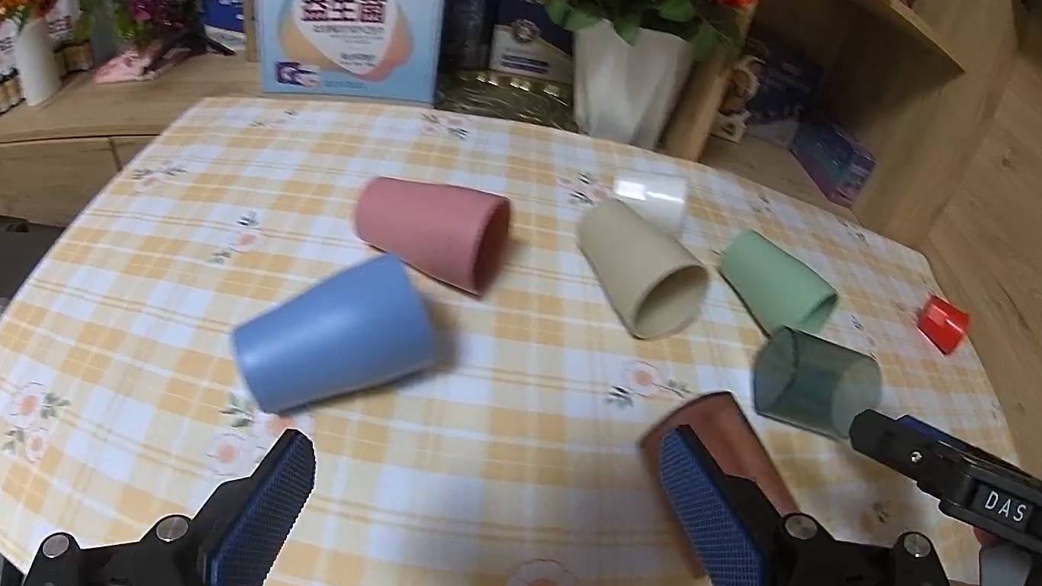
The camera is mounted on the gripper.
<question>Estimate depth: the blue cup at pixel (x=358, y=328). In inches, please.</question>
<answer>9.3 in</answer>
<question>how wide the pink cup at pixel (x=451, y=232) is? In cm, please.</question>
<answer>6.1 cm</answer>
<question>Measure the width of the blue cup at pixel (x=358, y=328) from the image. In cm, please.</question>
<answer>6.2 cm</answer>
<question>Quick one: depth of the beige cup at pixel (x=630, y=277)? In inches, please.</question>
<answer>12.4 in</answer>
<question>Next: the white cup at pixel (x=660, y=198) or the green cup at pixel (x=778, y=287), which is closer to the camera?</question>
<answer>the green cup</answer>
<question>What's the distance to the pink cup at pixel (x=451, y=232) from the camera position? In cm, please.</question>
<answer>30.2 cm</answer>
